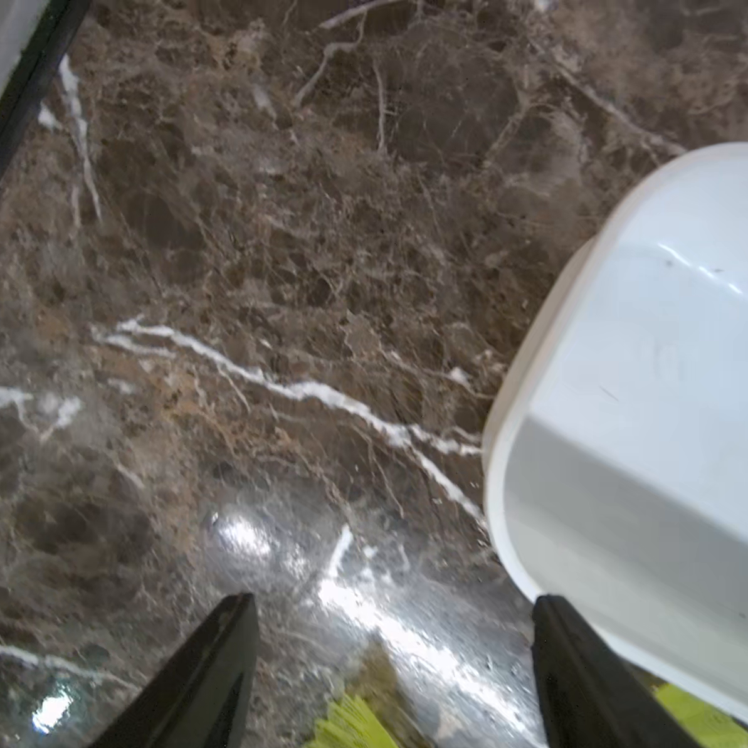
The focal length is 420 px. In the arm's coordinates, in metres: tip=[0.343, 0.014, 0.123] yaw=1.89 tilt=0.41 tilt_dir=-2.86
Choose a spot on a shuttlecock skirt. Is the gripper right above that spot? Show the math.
Shuttlecock skirt: at (349, 723)
Where the gripper would land: (388, 469)
Gap right in the picture: about -0.020 m
Gap up in the picture: about -0.125 m
Picture right, in the arm's axes = (cos(yaw), sin(yaw)) = (cos(1.89), sin(1.89)) = (-0.314, 0.949)
Picture up, in the arm's axes = (-sin(yaw), cos(yaw)) = (-0.949, -0.314)
Move = gap right * picture right + gap up * picture up = -0.020 * (-0.314, 0.949) + (-0.125) * (-0.949, -0.314) = (0.125, 0.020) m
Goal = tip + move = (0.343, 0.014) + (0.125, 0.020) = (0.468, 0.034) m
Length of the move = sqrt(0.125^2 + 0.020^2) = 0.127 m
Lined up (within 0.02 m)? 0.127 >= 0.02, so no
